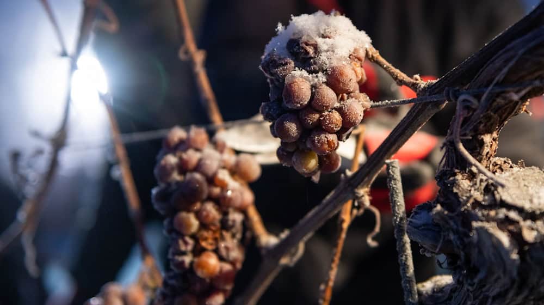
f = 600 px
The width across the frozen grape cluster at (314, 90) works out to four centimetres.
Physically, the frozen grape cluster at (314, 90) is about seven centimetres in length.
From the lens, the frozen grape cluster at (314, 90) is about twenty-six centimetres away.
